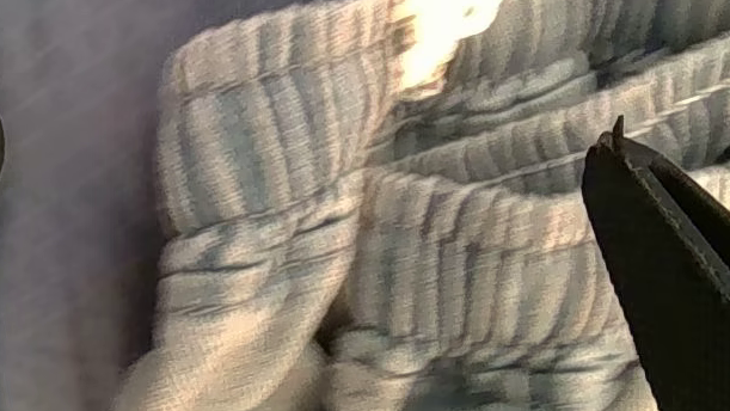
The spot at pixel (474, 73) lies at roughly 192 mm from the camera.
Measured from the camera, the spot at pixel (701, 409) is 97 mm away.
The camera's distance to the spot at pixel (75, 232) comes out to 166 mm.
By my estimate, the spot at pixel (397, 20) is 157 mm from the camera.
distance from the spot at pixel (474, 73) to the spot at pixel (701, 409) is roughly 110 mm
